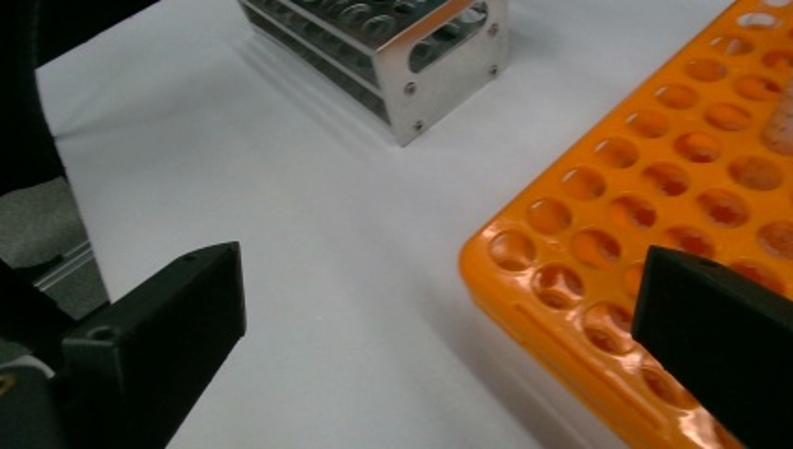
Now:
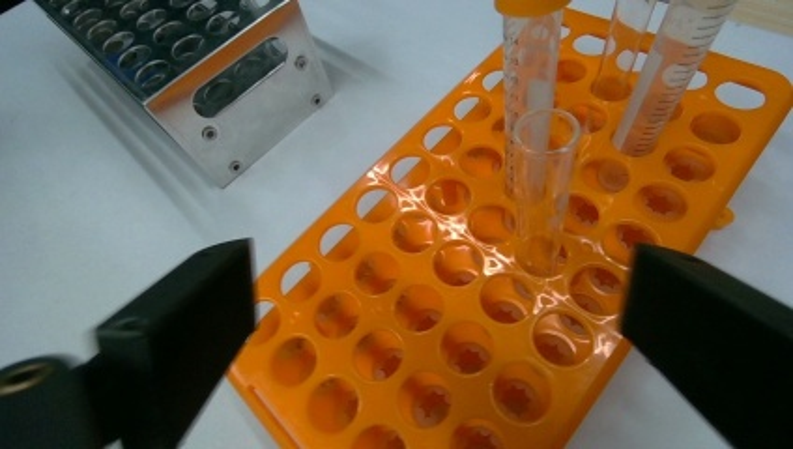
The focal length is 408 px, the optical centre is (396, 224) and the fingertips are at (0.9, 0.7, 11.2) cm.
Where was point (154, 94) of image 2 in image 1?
[385, 43]
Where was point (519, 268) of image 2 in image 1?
out of view
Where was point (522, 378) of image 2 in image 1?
out of view
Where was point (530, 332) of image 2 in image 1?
out of view
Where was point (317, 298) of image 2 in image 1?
[574, 229]
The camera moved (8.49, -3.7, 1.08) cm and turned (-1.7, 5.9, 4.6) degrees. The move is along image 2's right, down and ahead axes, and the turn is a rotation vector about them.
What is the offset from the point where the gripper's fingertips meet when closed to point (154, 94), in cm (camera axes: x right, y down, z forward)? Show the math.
Match in image 1: (385, 43)
Lens distortion: small
With the camera's turn undone = (385, 43) rotated by (1.7, -5.9, -4.6) degrees = (327, 30)
Parallax in x = 327 - 154 = 173 px
Pixels from centre = 327 - 396 = -69 px
Depth = (focal length · move right - pixels from centre · move ahead) / parallax = (408 · 8.49 - (-69) · 1.08) / 173 = (3463.92 - (-74.52)) / 173 = 3538.44 / 173 = 20.5 cm
Right of the camera = (x - centre x) · depth / focal length = (154 - 396) · 20.5 / 408 = -12.2 cm
Down from the camera = (y - centre y) · depth / focal length = (94 - 224) · 20.5 / 408 = -6.5 cm
From the fingertips = (right, down, depth) - fingertips = (-12.2, -6.5, 20.5) - (0.9, 0.7, 11.2) = (-13.1, -7.2, 9.3) cm
Between the fingers? no
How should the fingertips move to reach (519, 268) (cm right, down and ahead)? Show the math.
Match in image 1: out of view, so can't triangulate
Depth by eye ≈ 15.2 cm
Right of the camera = (x - centre x) · depth / focal length = (519 - 396) · 15.2 / 408 = 4.6 cm
Down from the camera = (y - centre y) · depth / focal length = (268 - 224) · 15.2 / 408 = 1.6 cm
From the fingertips = (right, down, depth) - fingertips = (4.6, 1.6, 15.2) - (0.9, 0.7, 11.2) = (3.7, 0.9, 4.0) cm
Between the fingers? no
